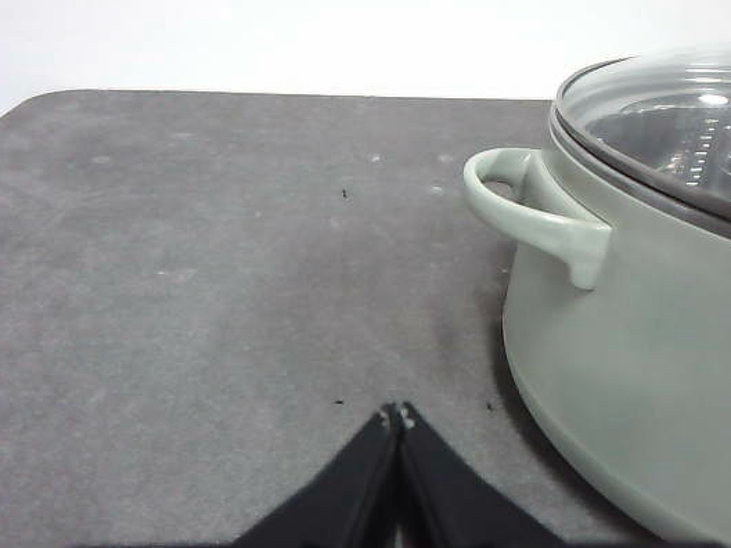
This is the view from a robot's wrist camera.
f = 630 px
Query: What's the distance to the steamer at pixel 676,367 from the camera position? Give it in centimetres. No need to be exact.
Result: 19
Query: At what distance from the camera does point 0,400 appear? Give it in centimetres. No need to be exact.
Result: 31
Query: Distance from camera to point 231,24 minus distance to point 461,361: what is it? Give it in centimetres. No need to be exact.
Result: 39
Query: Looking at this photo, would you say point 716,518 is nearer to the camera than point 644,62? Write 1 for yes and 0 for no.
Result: 1
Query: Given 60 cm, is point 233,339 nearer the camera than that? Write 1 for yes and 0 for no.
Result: 1
